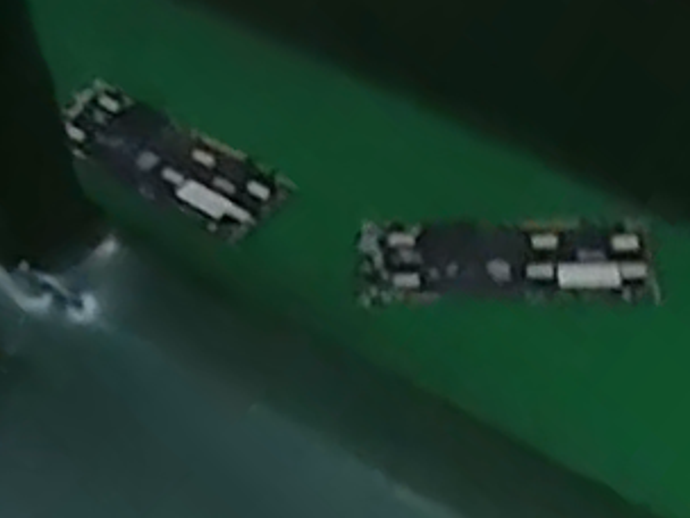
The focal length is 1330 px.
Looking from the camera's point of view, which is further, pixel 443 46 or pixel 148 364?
pixel 443 46

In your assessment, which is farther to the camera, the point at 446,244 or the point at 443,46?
the point at 443,46

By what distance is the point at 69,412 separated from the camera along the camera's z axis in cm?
51.0

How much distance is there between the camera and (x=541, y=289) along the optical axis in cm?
54.4

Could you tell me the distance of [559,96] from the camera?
1.269 metres

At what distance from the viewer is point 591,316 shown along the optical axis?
1.749 ft

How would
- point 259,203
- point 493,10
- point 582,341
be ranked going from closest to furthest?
point 582,341, point 259,203, point 493,10

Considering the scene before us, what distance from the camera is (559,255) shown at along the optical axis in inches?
21.56

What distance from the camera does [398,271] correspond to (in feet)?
1.807

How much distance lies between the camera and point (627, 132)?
1.289 m

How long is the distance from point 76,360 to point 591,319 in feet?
0.670

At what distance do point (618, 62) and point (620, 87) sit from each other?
26mm

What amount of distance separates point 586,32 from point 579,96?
6.1cm

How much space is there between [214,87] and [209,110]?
29 millimetres

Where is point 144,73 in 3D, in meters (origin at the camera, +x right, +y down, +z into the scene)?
(-0.135, -0.124, 0.916)

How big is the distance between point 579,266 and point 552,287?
0.014m

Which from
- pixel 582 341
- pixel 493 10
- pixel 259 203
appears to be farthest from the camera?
pixel 493 10

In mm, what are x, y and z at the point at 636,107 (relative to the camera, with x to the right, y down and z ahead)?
(282, -146, 1281)

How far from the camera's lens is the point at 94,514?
0.484 m

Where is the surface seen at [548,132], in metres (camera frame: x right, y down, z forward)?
(0.196, -0.122, 1.282)

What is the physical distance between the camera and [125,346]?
0.534 meters

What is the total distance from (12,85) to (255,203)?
0.834ft

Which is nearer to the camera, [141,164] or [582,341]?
[582,341]
